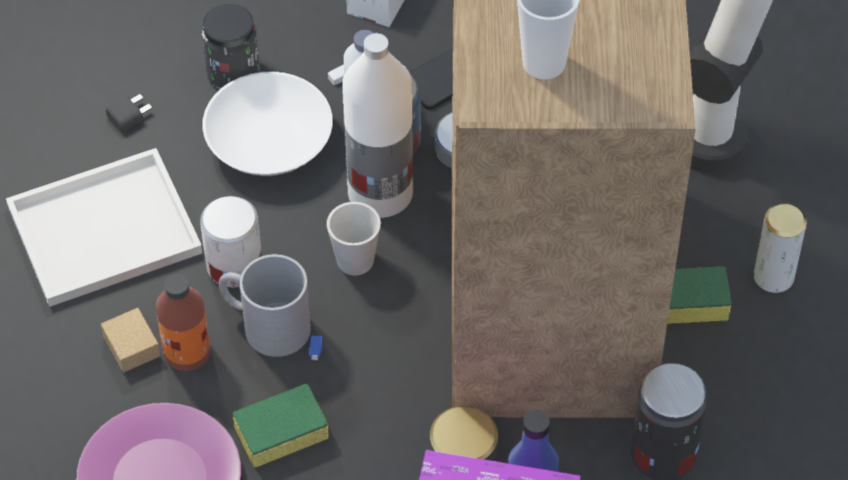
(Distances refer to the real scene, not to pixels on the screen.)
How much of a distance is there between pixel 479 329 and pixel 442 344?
0.234 metres

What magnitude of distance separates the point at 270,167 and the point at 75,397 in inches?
17.09

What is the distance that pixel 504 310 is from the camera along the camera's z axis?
2.778 meters

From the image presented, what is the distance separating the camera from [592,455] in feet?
9.657

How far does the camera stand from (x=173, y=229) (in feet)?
10.316

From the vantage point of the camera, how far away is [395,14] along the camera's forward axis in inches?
132.40

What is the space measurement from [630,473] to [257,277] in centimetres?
53.8

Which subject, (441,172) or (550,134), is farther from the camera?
(441,172)

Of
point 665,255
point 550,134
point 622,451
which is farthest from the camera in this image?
point 622,451

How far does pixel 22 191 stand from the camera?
3.186 metres

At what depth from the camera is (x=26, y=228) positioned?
314.6cm

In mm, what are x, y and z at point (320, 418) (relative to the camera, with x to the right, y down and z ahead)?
(-129, 223, 2933)

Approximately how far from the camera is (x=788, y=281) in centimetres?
306.7

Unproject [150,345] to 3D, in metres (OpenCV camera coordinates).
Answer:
(-0.350, 0.135, 3.004)

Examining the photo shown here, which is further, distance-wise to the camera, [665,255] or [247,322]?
[247,322]

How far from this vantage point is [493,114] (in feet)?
8.220

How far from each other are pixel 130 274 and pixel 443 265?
0.414 metres
